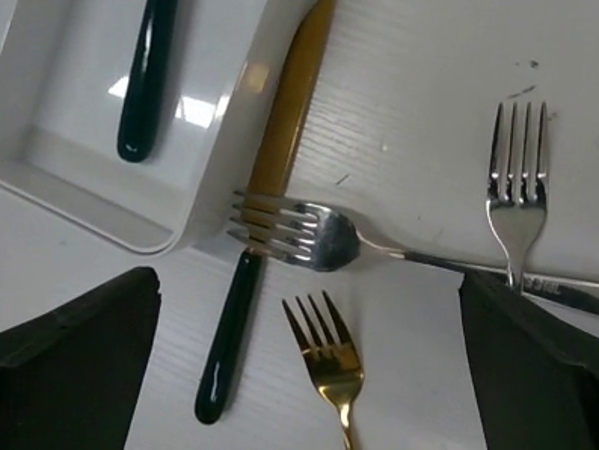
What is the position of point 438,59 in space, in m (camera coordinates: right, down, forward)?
(0.056, -0.067, 0.235)

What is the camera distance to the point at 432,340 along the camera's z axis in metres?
0.247

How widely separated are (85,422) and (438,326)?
16.6 centimetres

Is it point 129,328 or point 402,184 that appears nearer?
point 129,328

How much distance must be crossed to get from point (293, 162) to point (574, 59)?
0.120m

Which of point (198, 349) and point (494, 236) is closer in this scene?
point (494, 236)

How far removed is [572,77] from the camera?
22.2 centimetres

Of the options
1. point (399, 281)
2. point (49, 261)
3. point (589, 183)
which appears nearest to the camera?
point (589, 183)

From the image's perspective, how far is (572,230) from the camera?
22.7cm

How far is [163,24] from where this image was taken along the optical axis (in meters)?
0.247

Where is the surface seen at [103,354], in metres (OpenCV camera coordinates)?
(-0.038, 0.025, 0.118)

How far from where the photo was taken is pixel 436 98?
236 millimetres

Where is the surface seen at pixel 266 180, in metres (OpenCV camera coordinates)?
(-0.014, -0.019, 0.257)

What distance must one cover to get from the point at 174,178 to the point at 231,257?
4.3 centimetres

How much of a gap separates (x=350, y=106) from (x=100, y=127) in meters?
0.115

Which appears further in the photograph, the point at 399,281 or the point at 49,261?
the point at 49,261

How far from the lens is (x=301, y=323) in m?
0.261

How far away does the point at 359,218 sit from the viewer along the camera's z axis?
249 millimetres

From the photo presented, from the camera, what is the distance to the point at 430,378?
0.248m

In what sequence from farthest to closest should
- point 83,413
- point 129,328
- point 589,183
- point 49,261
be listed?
1. point 49,261
2. point 589,183
3. point 129,328
4. point 83,413

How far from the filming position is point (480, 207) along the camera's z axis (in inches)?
9.30

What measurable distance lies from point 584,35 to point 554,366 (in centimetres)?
17.8
